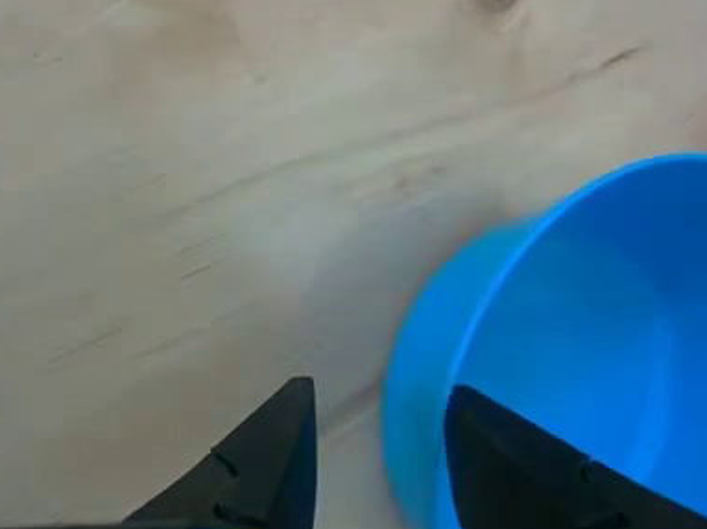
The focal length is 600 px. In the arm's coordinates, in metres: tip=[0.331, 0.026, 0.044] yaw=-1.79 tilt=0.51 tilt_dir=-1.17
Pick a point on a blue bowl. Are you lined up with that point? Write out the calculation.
Blue bowl: at (643, 314)
Going straight down, the gripper lands at: (317, 377)
Error right in the picture: about 0.093 m
Error up in the picture: about 0.013 m
Picture right, in the arm's axes = (cos(yaw), sin(yaw)) = (cos(-1.79), sin(-1.79)) = (-0.217, -0.976)
Picture up, in the arm's axes = (-sin(yaw), cos(yaw)) = (0.976, -0.217)
Move = error right * picture right + error up * picture up = 0.093 * (-0.217, -0.976) + 0.013 * (0.976, -0.217) = (-0.007, -0.094) m
Target = tip + move = (0.331, 0.026) + (-0.007, -0.094) = (0.324, -0.068) m
Length of the move = sqrt((-0.007)^2 + (-0.094)^2) = 0.094 m
Lined up (within 0.02 m)? 0.094 >= 0.02, so no
